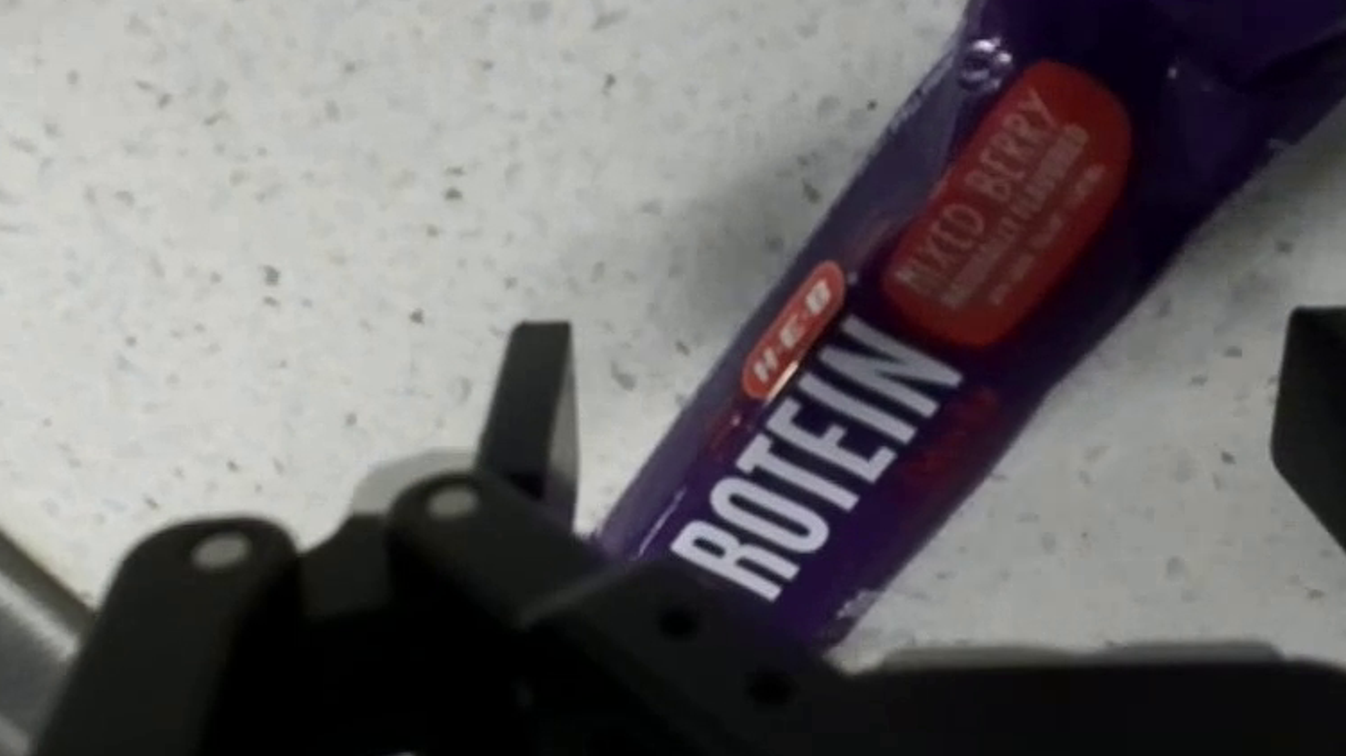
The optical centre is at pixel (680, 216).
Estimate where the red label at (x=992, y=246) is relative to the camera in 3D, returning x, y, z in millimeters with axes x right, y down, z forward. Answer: (37, 4, 155)
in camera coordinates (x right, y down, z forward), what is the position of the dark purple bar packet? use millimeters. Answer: (55, -22, 144)
